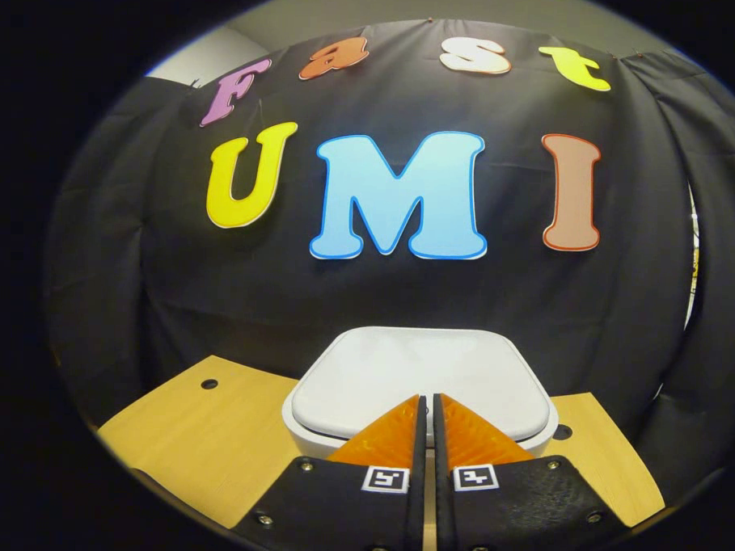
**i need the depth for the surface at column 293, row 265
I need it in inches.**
22.0in.

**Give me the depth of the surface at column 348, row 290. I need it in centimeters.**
53.0cm.

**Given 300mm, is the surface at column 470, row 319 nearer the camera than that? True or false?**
False.

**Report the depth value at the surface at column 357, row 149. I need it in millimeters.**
479mm.

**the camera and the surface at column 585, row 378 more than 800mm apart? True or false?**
False.

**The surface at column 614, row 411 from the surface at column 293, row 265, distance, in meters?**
0.992m.

